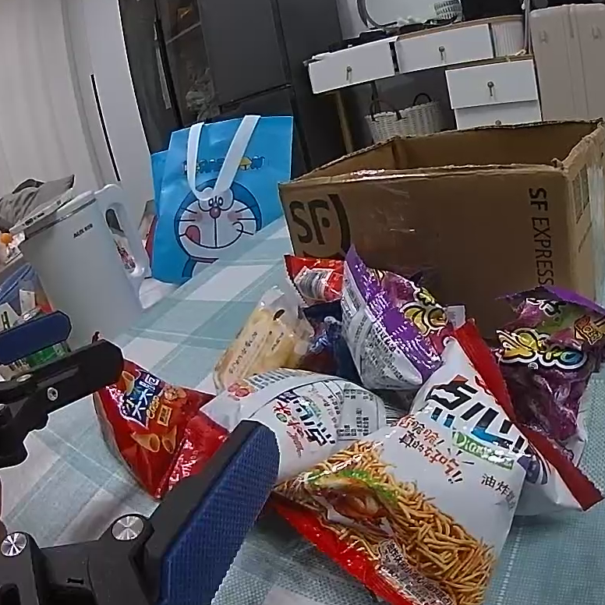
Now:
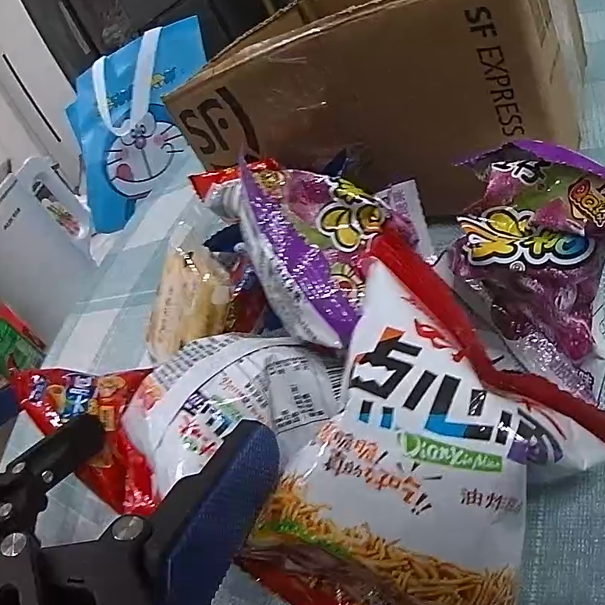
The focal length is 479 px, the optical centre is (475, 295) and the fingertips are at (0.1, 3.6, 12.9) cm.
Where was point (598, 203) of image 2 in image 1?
[593, 330]
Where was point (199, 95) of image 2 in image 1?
[312, 194]
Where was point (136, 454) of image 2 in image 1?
[214, 431]
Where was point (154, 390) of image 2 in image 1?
[247, 387]
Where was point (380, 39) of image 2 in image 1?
[465, 194]
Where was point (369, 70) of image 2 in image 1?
[458, 215]
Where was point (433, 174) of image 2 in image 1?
[479, 302]
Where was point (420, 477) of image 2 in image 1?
[460, 460]
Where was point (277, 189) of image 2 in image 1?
[377, 280]
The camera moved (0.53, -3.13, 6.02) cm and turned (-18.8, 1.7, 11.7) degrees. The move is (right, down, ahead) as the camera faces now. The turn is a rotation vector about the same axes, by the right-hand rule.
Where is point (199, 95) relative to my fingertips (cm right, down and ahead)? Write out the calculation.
Match in image 1: (312, 194)
Lens distortion: too large to triangulate
Depth by eye ≈ 18.6 cm
Right of the camera ≈ -13.1 cm
Down from the camera ≈ -9.5 cm
From the fingertips = (right, down, depth) − fingertips = (-13.1, -9.5, 18.6) − (0.1, 3.6, 12.9) = (-13.2, -13.1, 5.7) cm
Would closing now pinch that exact spot? no
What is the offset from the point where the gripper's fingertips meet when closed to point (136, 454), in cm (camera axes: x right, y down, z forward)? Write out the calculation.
Match in image 1: (214, 431)
Lens distortion: significant, but it mostly cancels in the depth
With the camera's turn undone = (214, 431) rotated by (18.8, -1.7, -11.7) degrees = (226, 321)
Disparity in y = 321 − 454 = -133 px
Pixels from centre = 321 − 295 = 26 px
Depth = (focal length × move down − pixels from centre × move ahead) / disparity = (479 × (-3.13) − 26 × 6.02) / (-133) = (-1499.27 − 156.52) / (-133) = -1655.79 / (-133) = 12.4 cm
Right of the camera ≈ -11.4 cm
Down from the camera ≈ 5.4 cm
From the fingertips = (right, down, depth) − fingertips = (-11.4, 5.4, 12.4) − (0.1, 3.6, 12.9) = (-11.5, 1.8, -0.5) cm
Would closing now pinch that exact spot? no
